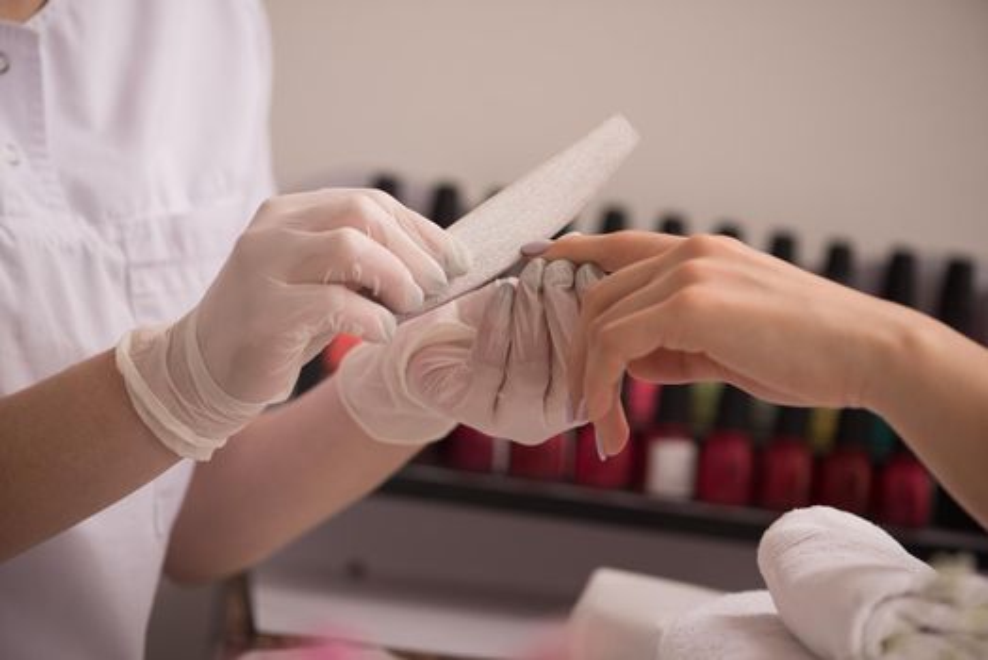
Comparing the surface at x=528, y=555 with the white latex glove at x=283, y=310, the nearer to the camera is the white latex glove at x=283, y=310.
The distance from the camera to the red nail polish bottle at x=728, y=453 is 118 centimeters.
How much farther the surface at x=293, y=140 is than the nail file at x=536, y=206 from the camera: 60 centimeters.
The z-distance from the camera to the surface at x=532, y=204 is 75 centimeters.
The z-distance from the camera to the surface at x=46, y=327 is 80 centimeters.
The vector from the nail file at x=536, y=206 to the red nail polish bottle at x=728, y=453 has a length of 47 centimeters.
